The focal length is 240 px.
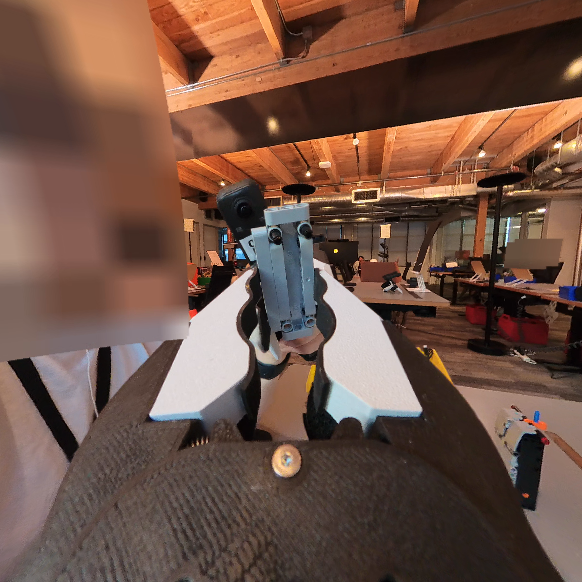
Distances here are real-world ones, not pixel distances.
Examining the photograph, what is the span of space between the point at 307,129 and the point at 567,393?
11.013ft

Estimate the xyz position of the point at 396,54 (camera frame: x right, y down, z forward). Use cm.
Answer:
(102.1, -229.3, 236.7)

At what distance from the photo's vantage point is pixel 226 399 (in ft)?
0.219

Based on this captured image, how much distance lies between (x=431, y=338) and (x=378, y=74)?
3.100 m

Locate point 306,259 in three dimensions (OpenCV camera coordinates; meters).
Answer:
(0.008, -0.017, 0.132)

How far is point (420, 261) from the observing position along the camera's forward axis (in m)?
1.978

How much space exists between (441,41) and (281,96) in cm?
157.5

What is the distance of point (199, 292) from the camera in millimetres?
2838

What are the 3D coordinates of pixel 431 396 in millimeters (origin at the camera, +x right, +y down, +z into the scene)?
(38, 29, 67)

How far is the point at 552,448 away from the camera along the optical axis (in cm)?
44.2

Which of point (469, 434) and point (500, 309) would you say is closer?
point (469, 434)

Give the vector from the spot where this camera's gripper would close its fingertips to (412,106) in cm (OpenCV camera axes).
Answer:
(117.7, -176.5, 220.5)

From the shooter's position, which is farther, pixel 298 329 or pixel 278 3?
pixel 278 3

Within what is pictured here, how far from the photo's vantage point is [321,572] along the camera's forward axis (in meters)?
0.038

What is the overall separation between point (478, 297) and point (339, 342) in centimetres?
508.6

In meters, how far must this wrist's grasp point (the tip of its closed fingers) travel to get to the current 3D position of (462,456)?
0.118

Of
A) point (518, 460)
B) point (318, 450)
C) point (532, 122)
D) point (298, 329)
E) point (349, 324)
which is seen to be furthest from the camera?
point (532, 122)

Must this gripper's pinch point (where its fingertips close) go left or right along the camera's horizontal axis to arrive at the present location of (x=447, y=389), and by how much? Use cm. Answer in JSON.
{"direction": "right", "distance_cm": 4.5}

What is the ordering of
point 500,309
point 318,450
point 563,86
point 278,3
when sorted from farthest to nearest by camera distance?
point 500,309, point 278,3, point 563,86, point 318,450

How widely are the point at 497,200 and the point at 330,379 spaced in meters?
3.520

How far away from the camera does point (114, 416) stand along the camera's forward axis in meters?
0.062

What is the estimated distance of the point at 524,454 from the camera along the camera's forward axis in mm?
328

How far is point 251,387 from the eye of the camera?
7.2 centimetres

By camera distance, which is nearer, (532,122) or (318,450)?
(318,450)

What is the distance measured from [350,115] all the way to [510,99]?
4.504 feet

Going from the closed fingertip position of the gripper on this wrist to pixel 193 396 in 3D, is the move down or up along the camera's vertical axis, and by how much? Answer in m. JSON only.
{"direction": "down", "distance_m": 0.042}

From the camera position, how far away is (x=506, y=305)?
3364 mm
